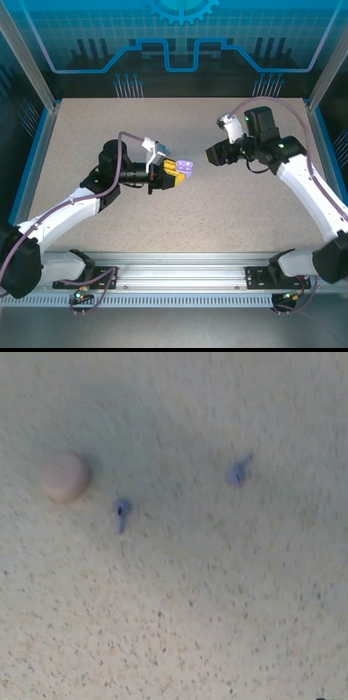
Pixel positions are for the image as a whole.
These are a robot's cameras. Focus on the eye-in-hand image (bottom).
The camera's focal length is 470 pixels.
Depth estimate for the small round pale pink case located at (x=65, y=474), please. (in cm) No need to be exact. 43 centimeters
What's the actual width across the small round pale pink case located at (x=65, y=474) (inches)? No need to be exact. 2 inches
